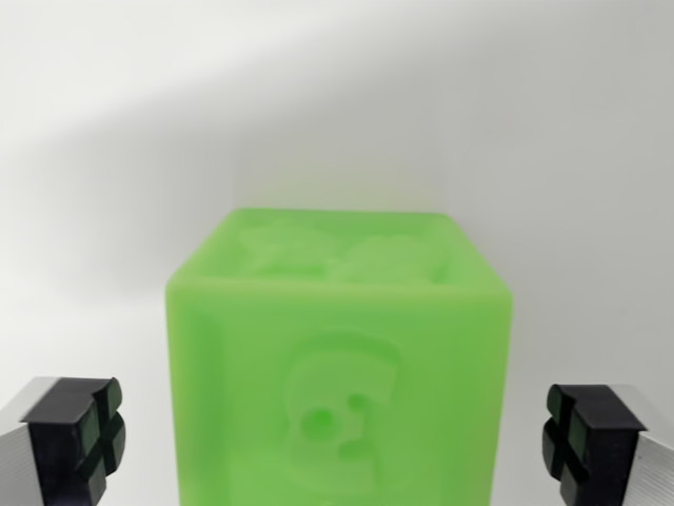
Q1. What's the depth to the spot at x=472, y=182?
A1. 5.1in

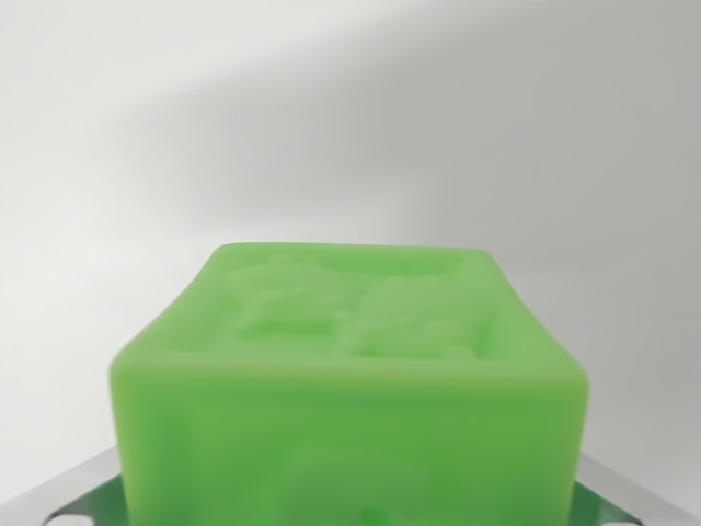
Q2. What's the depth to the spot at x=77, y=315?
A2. 7.6in

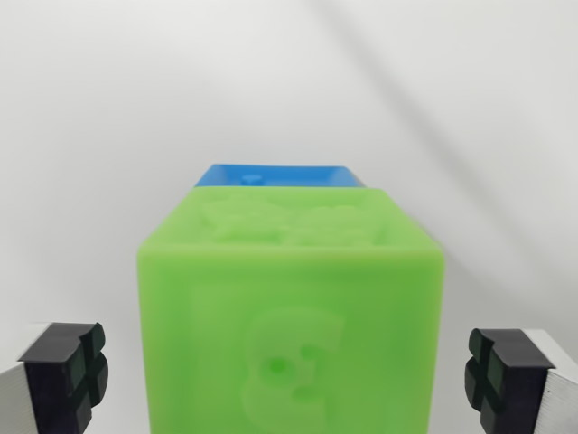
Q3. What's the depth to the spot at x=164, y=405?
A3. 3.4in

